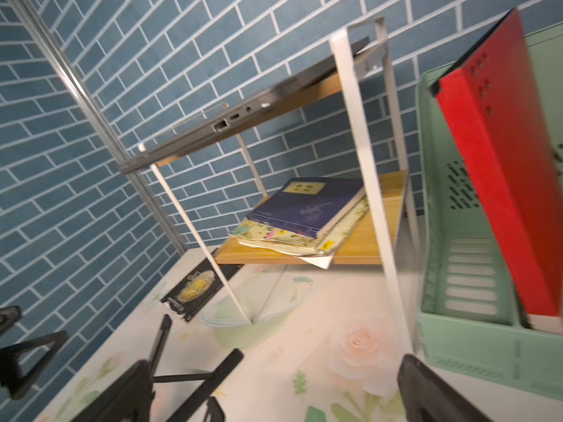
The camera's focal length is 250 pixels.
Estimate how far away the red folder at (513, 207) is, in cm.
20.5
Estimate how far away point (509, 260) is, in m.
0.221
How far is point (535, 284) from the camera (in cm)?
22.0
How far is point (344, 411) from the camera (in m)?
0.324
